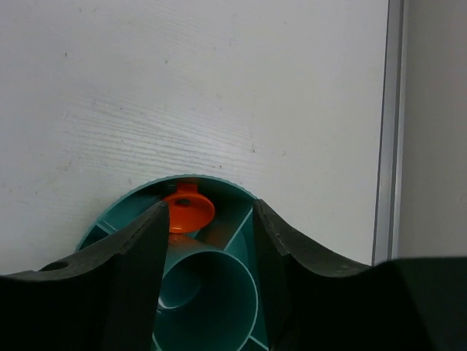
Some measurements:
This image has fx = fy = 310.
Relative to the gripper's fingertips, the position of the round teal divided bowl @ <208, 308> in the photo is lower.
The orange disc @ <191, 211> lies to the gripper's left.
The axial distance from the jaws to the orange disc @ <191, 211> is 5cm.
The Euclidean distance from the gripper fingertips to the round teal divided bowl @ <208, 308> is 11cm.
